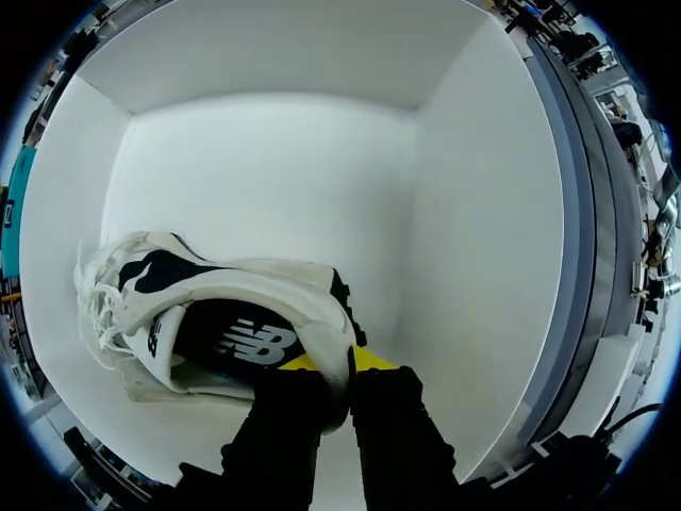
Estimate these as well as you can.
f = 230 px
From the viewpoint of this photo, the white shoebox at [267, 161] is 0.176 m away.
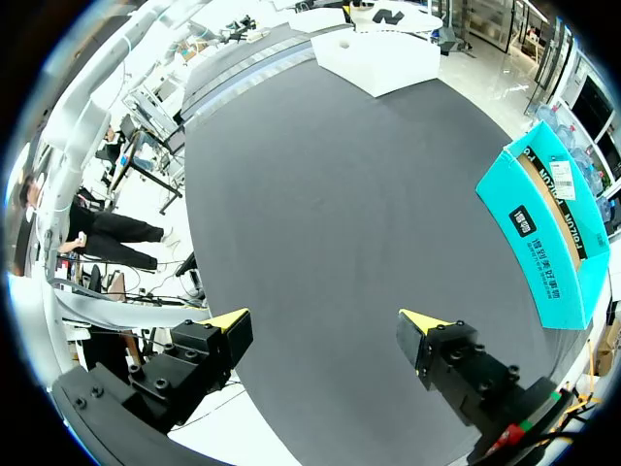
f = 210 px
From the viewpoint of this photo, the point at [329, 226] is 0.416 m away.
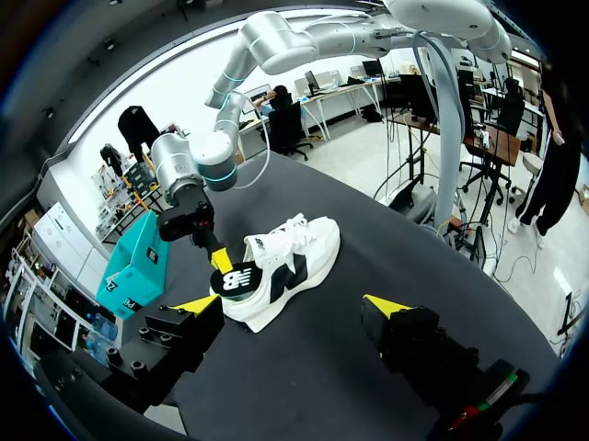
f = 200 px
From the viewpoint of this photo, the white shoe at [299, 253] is 0.359 m away.
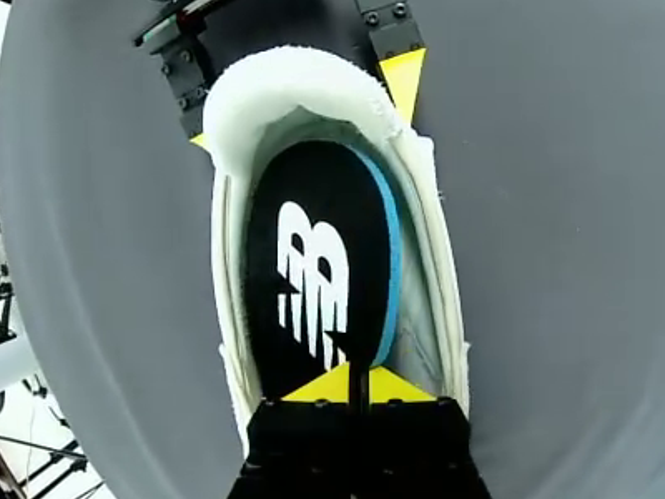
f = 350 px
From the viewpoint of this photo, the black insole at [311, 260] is 0.113 m away.
